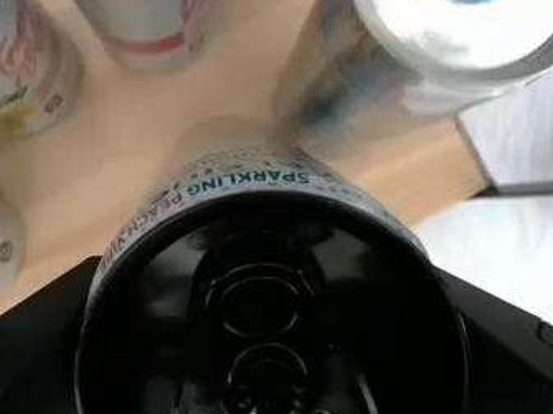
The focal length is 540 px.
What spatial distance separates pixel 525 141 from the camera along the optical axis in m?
0.302

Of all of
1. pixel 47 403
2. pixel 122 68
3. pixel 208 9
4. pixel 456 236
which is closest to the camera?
pixel 47 403

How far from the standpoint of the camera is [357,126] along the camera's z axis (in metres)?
0.182

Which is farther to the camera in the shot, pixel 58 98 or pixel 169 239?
pixel 58 98

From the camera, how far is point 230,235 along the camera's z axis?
0.254 ft

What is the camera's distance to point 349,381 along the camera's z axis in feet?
0.267

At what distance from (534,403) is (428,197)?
0.626 feet

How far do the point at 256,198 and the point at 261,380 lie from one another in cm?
2.7

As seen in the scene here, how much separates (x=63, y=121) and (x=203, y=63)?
0.069m

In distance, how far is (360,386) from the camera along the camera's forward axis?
81 millimetres

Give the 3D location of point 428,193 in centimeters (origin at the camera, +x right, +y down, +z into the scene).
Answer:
(6.6, -0.6, 25.3)

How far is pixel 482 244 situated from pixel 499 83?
0.641ft

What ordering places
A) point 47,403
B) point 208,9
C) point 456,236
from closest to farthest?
1. point 47,403
2. point 208,9
3. point 456,236

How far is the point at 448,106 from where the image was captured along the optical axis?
0.441 ft

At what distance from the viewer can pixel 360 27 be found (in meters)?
0.120

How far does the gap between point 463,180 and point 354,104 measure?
0.111m

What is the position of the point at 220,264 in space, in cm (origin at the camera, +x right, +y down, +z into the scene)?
(-0.8, 0.8, 7.8)

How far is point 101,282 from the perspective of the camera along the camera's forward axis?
2.95 inches

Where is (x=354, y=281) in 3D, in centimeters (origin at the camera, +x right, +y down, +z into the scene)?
(1.1, 1.1, 8.0)

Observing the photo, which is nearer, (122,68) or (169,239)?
(169,239)

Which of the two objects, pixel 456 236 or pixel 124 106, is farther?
pixel 456 236

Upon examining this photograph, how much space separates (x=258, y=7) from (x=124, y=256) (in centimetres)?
19.6

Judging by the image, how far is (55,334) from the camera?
0.069m
